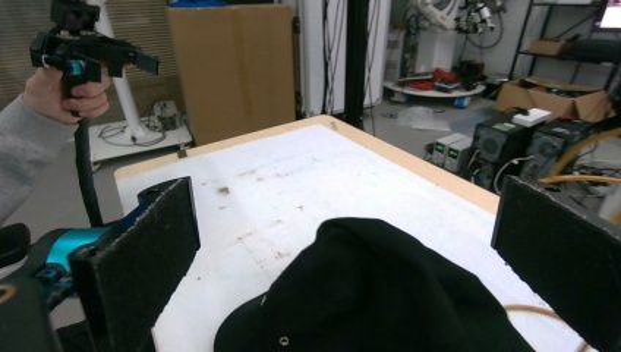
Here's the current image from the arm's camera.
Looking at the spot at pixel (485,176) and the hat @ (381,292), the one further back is the spot at pixel (485,176).
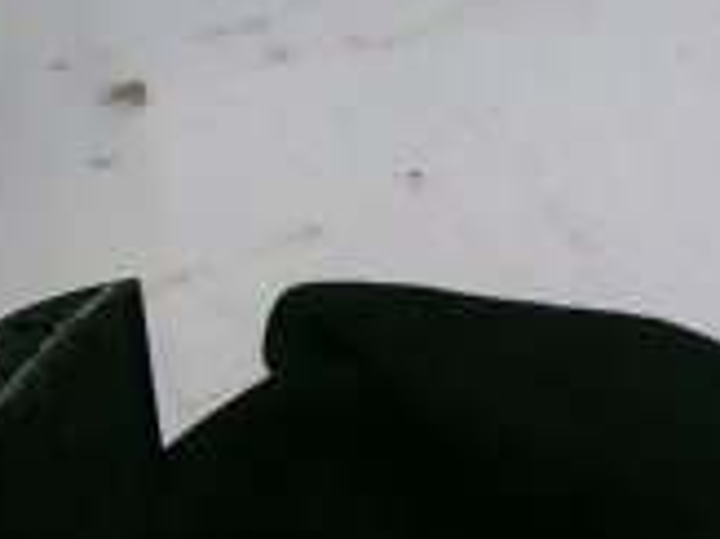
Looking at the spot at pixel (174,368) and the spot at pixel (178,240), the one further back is the spot at pixel (178,240).
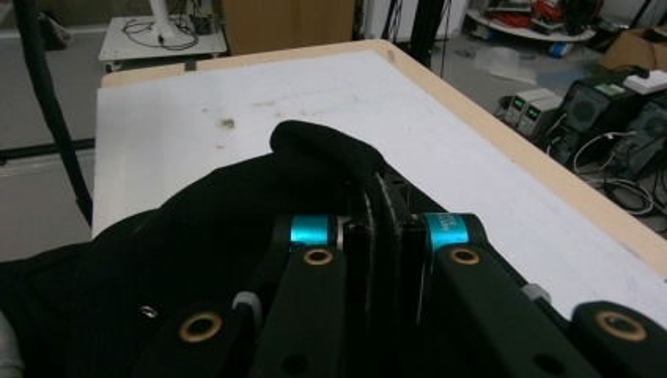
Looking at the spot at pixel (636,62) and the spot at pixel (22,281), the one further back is the spot at pixel (636,62).
